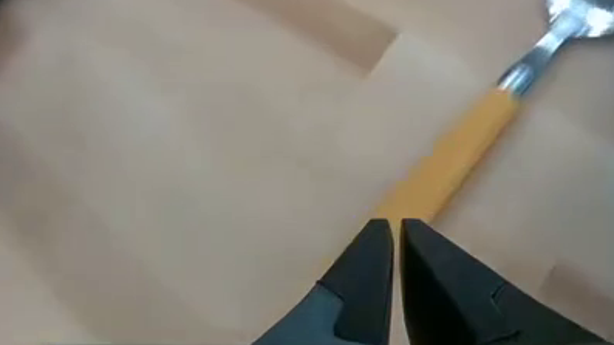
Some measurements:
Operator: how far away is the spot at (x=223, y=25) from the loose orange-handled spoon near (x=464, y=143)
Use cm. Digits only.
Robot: 12.3
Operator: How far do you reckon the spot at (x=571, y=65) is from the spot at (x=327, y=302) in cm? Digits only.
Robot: 15.1
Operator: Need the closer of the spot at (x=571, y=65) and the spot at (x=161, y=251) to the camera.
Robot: spot at (x=571, y=65)
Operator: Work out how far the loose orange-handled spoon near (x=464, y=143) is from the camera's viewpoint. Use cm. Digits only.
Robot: 17.6
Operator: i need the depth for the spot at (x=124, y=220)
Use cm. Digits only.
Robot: 22.0
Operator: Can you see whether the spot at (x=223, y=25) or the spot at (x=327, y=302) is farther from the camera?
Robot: spot at (x=223, y=25)
